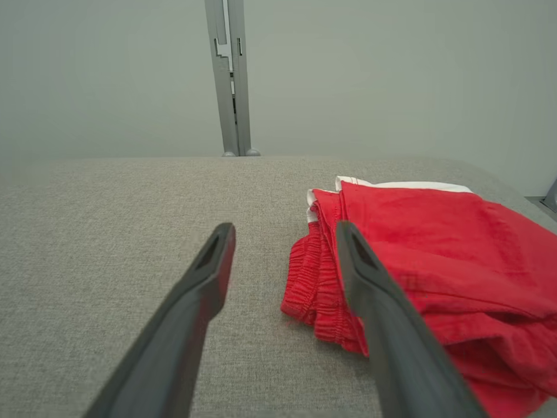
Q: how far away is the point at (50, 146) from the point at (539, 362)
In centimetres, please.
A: ~86.5 centimeters
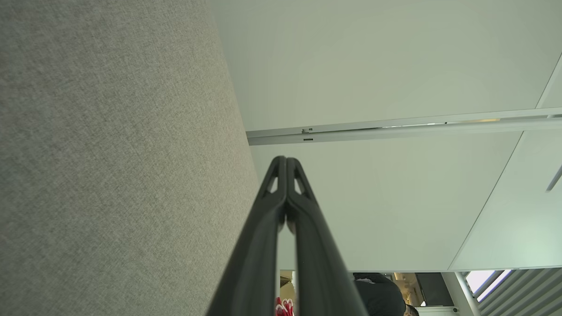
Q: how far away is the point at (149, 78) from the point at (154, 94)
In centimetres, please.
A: ~1.2 centimeters
